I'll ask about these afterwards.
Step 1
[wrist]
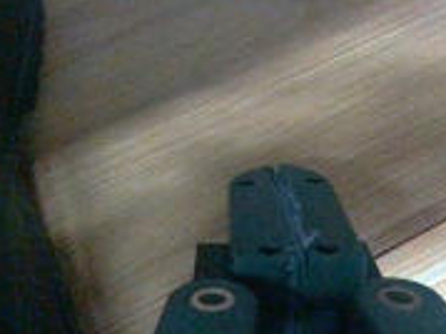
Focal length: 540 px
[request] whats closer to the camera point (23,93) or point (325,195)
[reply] Point (325,195).
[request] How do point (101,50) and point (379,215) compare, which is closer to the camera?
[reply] Point (379,215).
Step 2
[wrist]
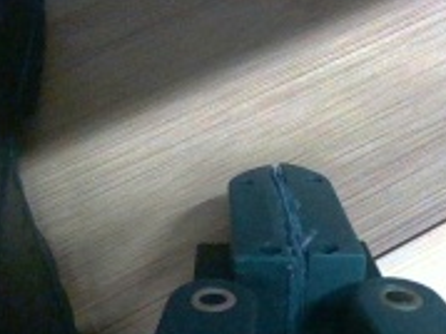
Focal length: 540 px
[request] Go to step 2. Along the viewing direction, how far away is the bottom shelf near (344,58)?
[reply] Estimated at 13.6 centimeters.
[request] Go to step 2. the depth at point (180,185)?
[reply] 12.2 centimeters or so.
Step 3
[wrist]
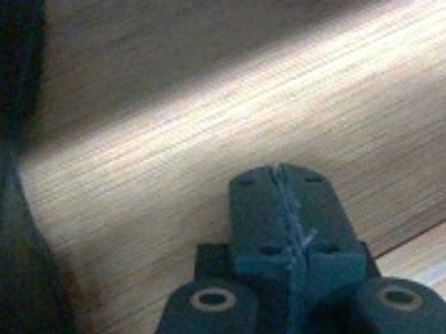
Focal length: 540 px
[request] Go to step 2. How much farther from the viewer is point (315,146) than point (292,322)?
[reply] 4.7 centimeters behind.
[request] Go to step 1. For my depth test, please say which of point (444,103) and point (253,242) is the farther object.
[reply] The farther one is point (444,103).
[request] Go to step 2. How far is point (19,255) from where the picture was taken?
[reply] Maybe 9.3 centimeters.
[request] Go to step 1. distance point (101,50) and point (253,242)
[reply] The distance is about 8.4 centimeters.
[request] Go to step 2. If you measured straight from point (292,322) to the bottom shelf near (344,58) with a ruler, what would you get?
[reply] Around 8.0 centimeters.
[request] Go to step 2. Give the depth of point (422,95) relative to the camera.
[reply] 12.8 centimeters or so.
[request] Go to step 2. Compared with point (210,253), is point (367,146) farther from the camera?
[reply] Yep.
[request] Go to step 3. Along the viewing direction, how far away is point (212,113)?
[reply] Its depth is about 13.1 centimeters.
